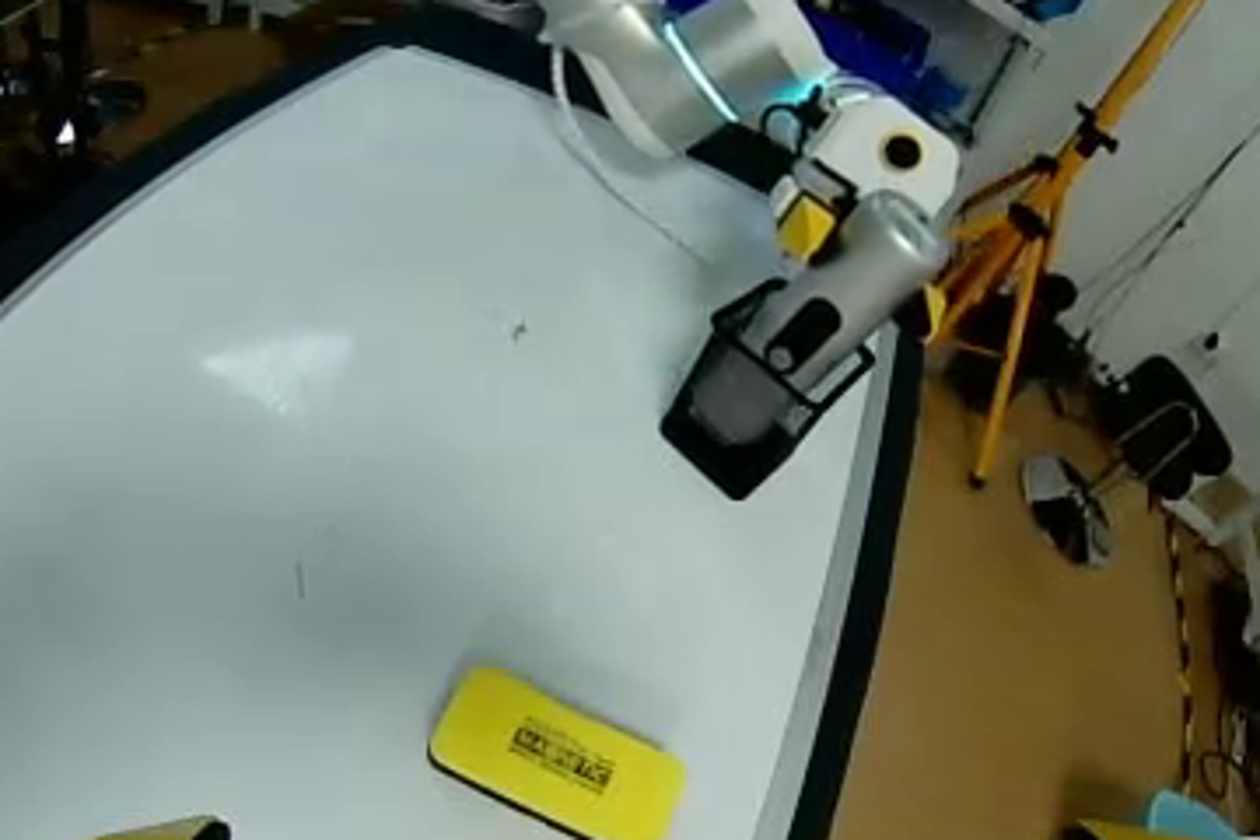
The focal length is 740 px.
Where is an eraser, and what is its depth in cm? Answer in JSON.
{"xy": [558, 761], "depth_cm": 30.6}
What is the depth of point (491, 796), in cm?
31.2
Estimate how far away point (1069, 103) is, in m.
1.76
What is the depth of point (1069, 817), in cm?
134.3
